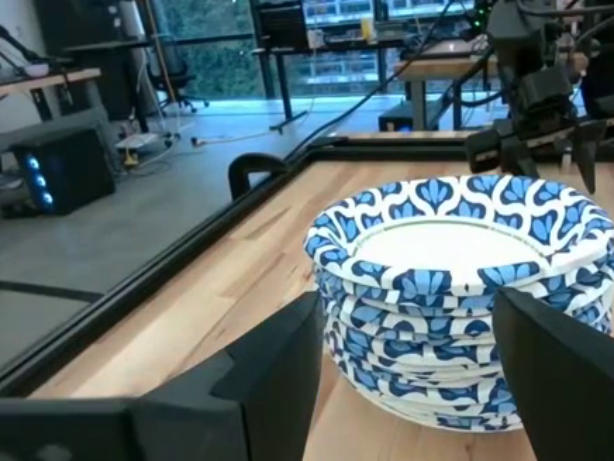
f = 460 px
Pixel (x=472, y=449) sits 25.5 cm from the camera.
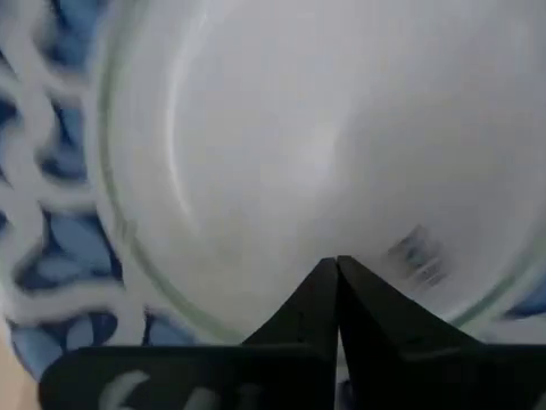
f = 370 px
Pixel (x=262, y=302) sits 12.1 cm from the camera.
